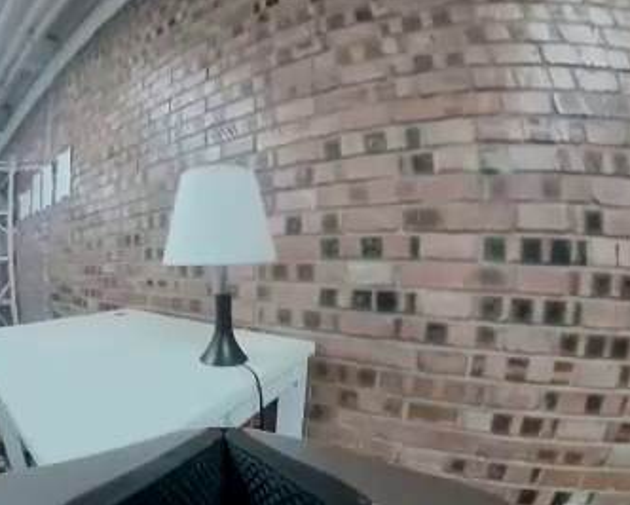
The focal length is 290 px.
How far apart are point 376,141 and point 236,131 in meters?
0.409

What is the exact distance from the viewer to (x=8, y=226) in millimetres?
1619

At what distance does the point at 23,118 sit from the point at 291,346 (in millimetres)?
3123

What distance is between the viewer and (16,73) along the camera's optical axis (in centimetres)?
131.9

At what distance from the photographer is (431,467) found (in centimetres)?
59.7

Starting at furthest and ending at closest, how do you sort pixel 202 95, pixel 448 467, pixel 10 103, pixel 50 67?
pixel 10 103 > pixel 50 67 > pixel 202 95 > pixel 448 467

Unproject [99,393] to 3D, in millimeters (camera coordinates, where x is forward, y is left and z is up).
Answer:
(312, 313, -213)

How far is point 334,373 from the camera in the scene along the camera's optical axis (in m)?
0.697

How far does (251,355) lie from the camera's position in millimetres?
570

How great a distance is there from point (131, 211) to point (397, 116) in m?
0.983

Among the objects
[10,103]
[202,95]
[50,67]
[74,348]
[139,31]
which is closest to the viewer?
[74,348]

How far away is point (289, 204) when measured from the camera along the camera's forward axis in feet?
2.479

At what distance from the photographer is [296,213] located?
749 mm

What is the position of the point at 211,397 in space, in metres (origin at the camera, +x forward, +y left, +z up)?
(0.364, 0.143, -0.214)

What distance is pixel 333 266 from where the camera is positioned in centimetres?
71.3

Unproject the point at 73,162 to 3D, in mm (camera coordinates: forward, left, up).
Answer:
(1201, 1296, 564)

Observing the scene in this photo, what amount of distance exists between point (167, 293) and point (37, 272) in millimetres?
1546

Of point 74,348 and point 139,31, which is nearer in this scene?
point 74,348

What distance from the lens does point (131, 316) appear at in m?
0.863

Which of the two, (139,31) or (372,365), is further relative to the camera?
(139,31)

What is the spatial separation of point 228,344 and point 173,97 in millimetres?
930

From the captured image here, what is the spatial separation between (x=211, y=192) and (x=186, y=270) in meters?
0.511

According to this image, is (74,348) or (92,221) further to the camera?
(92,221)
